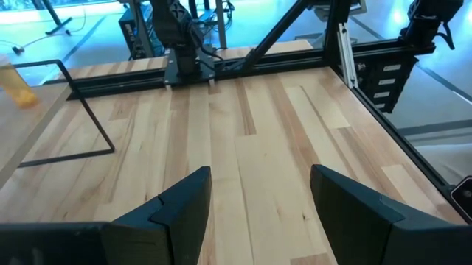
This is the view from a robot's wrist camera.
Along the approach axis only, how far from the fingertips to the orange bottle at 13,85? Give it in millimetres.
Still 193 mm.

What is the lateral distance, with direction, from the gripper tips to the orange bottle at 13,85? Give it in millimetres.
Something like 284 mm to the left.

